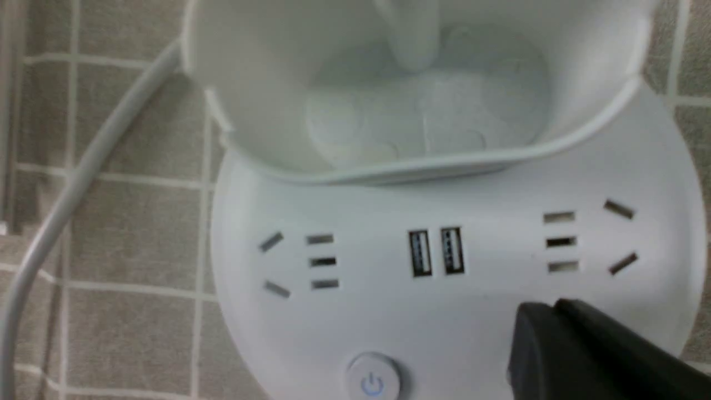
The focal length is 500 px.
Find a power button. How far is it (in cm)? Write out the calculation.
Pixel: (372, 380)
Endpoints: (346, 376), (399, 376)
Apparent span = 399 - 346 = 53 px
Physical span ≈ 1.4 cm
Distance from the camera = focal length * physical span / apparent span = 500 * 1.4 / 53 = 13.2 cm
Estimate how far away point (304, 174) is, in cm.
8.1
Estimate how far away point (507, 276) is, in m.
0.130
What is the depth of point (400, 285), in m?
0.135
